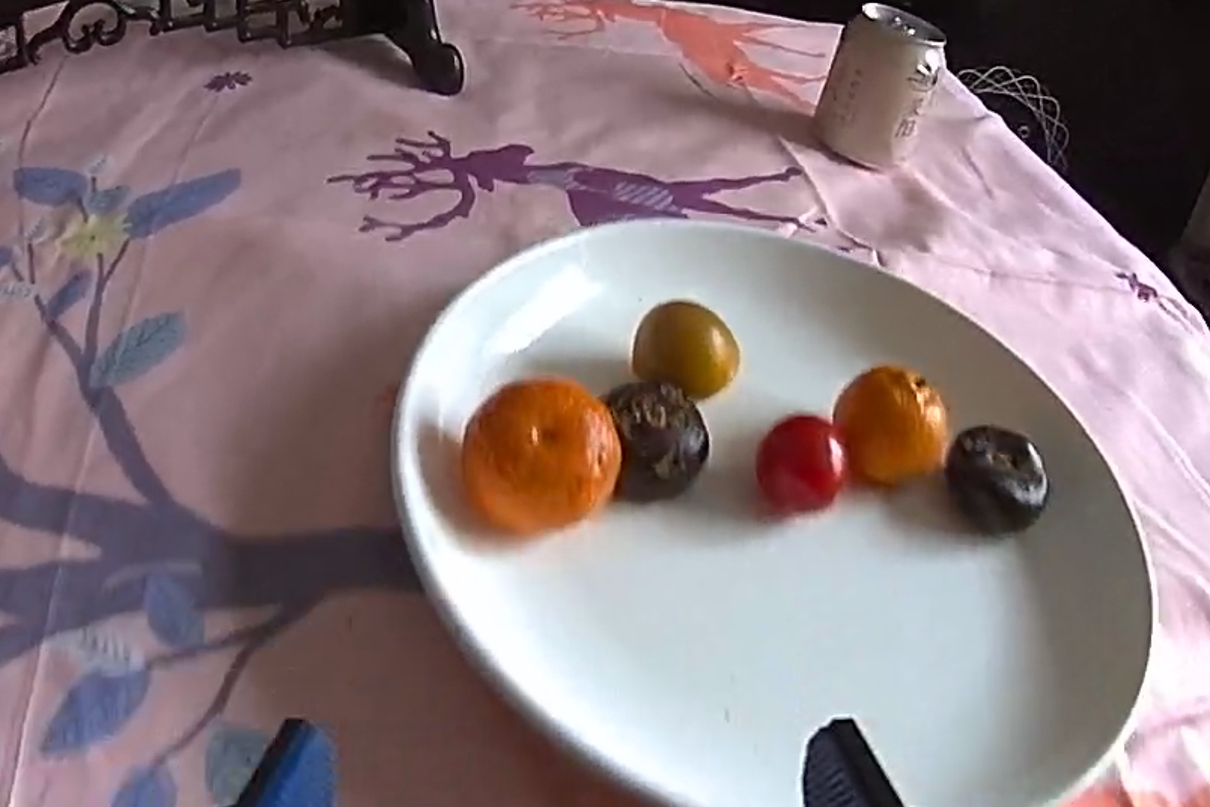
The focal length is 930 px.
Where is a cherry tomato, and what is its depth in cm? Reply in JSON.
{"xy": [802, 467], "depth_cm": 28.4}
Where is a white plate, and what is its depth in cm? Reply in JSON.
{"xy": [694, 636], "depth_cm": 26.3}
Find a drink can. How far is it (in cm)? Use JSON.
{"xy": [885, 73], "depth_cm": 46.2}
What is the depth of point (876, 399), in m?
0.298
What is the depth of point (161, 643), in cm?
23.8
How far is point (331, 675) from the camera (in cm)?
24.1
